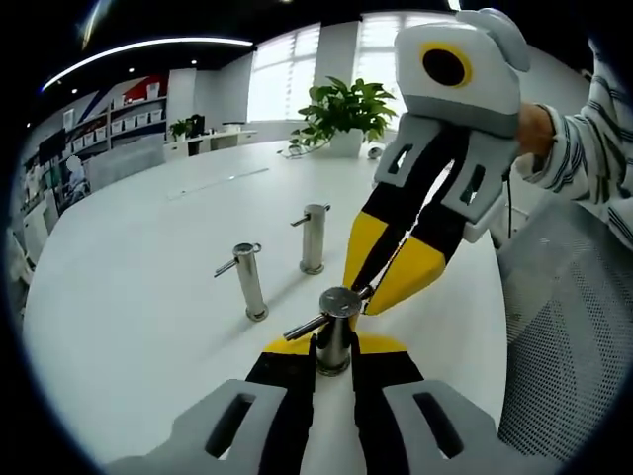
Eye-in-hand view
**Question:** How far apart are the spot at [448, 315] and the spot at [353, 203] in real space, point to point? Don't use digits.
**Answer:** Twenty-six centimetres

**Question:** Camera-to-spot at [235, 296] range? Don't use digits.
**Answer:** Seventeen centimetres

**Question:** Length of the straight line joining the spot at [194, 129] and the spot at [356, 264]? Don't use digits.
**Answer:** Three hundred sixty-four centimetres

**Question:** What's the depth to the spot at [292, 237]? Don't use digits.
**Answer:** Twenty-six centimetres

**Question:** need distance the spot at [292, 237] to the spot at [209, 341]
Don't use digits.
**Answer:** Sixteen centimetres

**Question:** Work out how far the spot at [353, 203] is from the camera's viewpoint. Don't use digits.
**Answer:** Thirty-seven centimetres

